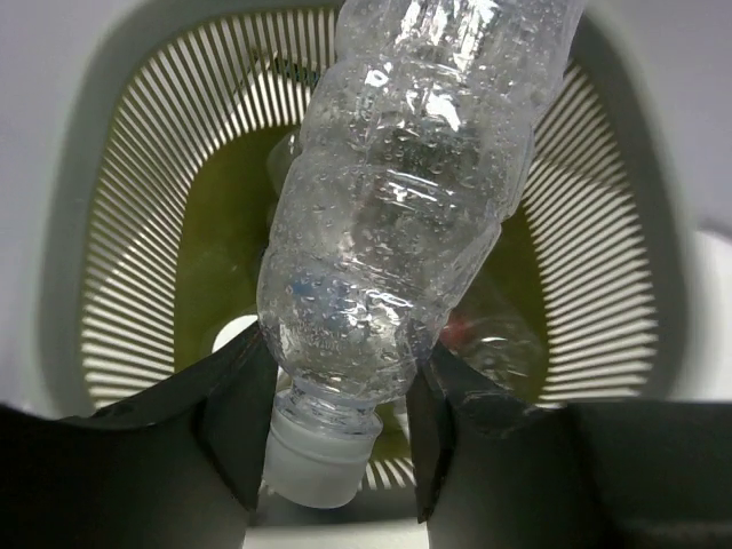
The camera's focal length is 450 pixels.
Question: Which object, the open bin at pixel column 137, row 229 or pixel column 503, row 122, has more distance to the camera?
Answer: The open bin at pixel column 137, row 229.

Question: Quick one: depth of pixel column 216, row 42?
Answer: 8.6 in.

Question: What's the 3D distance pixel column 503, row 122 to the open bin at pixel column 137, row 229?
Answer: 7.2 in.

Question: What's the camera depth reading for pixel column 532, row 45?
Answer: 5.0 in.

Question: Find the depth of pixel column 684, row 240.
Answer: 7.0 in.

